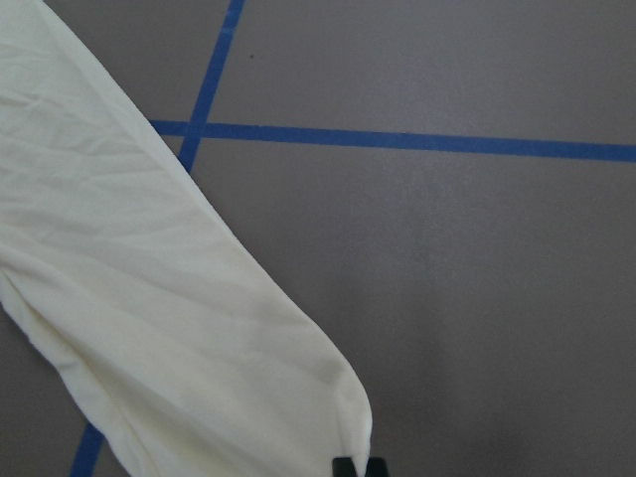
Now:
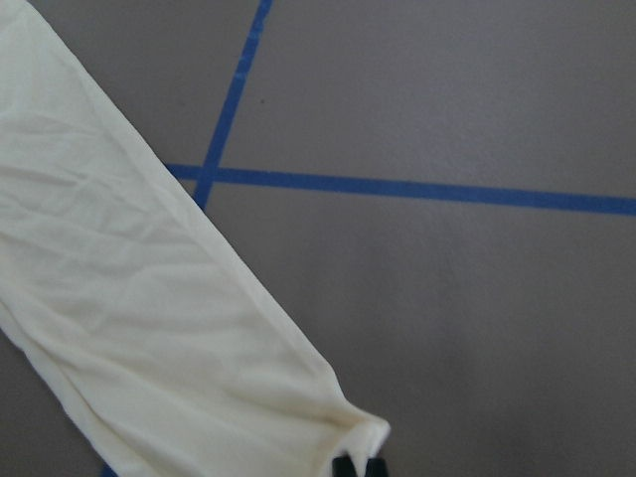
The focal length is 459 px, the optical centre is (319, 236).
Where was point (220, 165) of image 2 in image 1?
[208, 120]
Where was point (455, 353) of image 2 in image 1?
[462, 302]
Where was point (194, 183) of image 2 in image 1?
[180, 139]
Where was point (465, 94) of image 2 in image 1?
[463, 47]
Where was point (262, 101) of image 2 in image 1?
[252, 56]
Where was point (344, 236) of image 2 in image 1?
[342, 188]
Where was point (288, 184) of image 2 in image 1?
[281, 138]
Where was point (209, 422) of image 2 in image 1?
[204, 381]
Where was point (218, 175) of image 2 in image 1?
[206, 130]
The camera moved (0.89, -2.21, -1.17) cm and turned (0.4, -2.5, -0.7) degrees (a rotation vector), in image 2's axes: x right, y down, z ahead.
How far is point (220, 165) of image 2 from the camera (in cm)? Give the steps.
Match in image 1: (208, 120)
Lens distortion: small
Without the rotation = (208, 120) rotated by (-0.4, 2.5, 0.7) degrees = (231, 123)
Shift in y = 123 − 165 = -42 px
Pixels from centre = 123 − 236 = -113 px
Depth = (focal length × move down − pixels from centre × move ahead) / shift = (459 × (-2.21) − (-113) × (-1.17)) / (-42) = (-1014.39 − 132.21) / (-42) = -1146.6 / (-42) = 27.3 cm
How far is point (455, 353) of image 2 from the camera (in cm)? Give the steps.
Match in image 1: (462, 302)
Lens distortion: small
Without the rotation = (462, 302) rotated by (-0.4, 2.5, 0.7) degrees = (484, 308)
Shift in y = 308 − 353 = -45 px
Pixels from centre = 308 − 236 = 72 px
Depth = (focal length × move down − pixels from centre × move ahead) / shift = (459 × (-2.21) − 72 × (-1.17)) / (-45) = (-1014.39 − (-84.24)) / (-45) = -930.15 / (-45) = 20.7 cm
